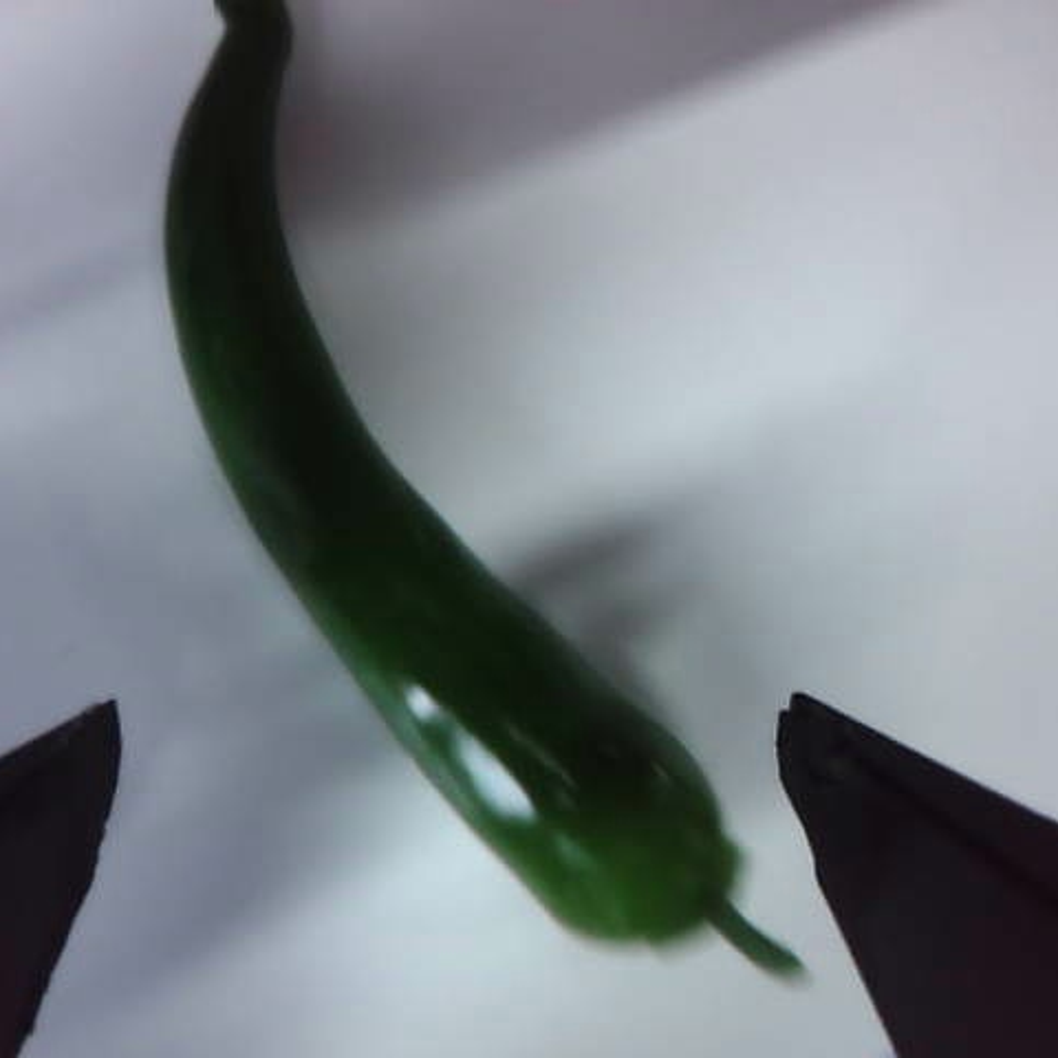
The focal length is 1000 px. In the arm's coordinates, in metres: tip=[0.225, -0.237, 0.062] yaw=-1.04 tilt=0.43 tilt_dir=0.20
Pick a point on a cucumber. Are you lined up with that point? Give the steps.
Cucumber: pixel (373, 530)
Going straight down, the gripper lands at: (451, 730)
Offset right in the image ≈ -0.010 m
Offset up in the image ≈ 0.027 m
Image right, in the arm's axes = (cos(yaw), sin(yaw)) = (cos(-1.04), sin(-1.04)) = (0.506, -0.862)
Image up, in the arm's axes = (-sin(yaw), cos(yaw)) = (0.862, 0.506)
Move = offset right * image right + offset up * image up = -0.010 * (0.506, -0.862) + 0.027 * (0.862, 0.506) = (0.018, 0.022) m
Goal = tip + move = (0.225, -0.237) + (0.018, 0.022) = (0.243, -0.215) m
Distance to move = sqrt(0.018^2 + 0.022^2) = 0.028 m
Lined up (within 0.02 m)? 0.028 >= 0.02, so no
